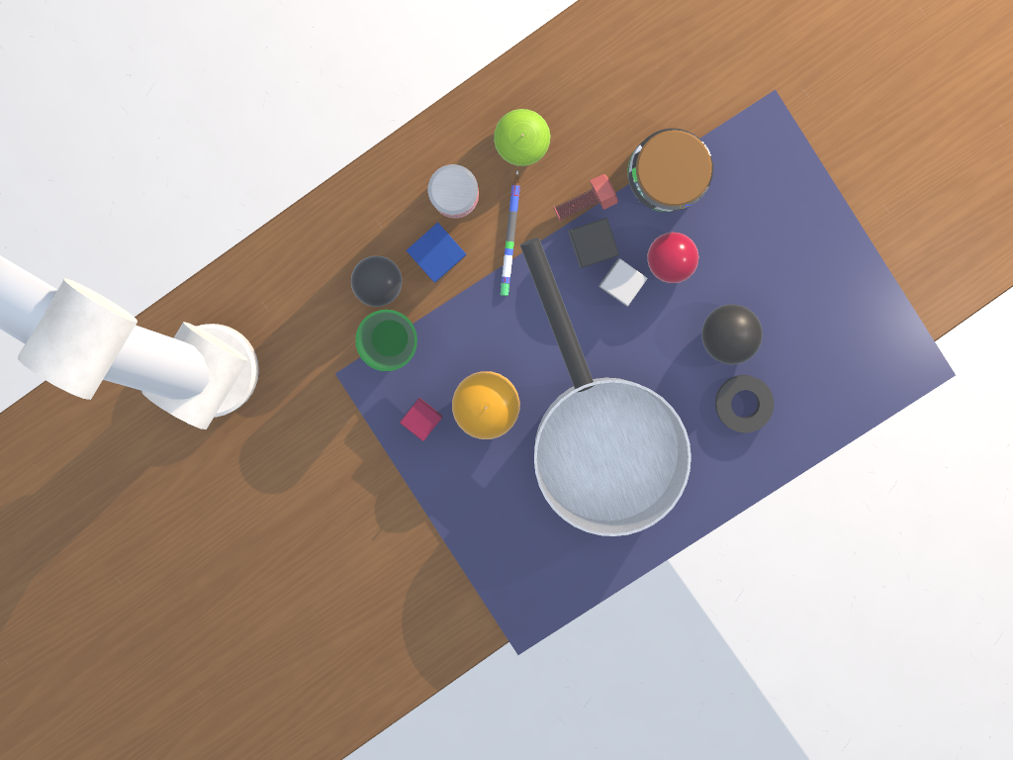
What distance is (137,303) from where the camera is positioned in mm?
2866

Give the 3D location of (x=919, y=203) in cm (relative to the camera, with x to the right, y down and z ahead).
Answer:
(46.5, -19.9, 221.8)

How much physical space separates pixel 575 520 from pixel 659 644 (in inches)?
30.75

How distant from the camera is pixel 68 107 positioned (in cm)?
285.0

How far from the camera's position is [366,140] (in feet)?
9.370

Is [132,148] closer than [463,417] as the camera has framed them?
No

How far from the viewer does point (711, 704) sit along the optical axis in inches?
114.29

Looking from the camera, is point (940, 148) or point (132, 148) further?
point (132, 148)

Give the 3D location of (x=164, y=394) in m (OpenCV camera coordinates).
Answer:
(-0.349, 0.015, 2.011)

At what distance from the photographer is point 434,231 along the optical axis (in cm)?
216.8

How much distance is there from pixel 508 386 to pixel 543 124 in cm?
29.1

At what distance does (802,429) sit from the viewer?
2227 mm

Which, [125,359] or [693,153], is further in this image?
[693,153]

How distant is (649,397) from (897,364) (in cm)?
28.3

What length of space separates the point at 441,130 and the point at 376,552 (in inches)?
18.97

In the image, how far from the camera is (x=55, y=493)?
7.307ft

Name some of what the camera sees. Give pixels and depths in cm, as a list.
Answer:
- ball (376, 281): 216.1 cm

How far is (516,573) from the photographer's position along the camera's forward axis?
223.3 cm
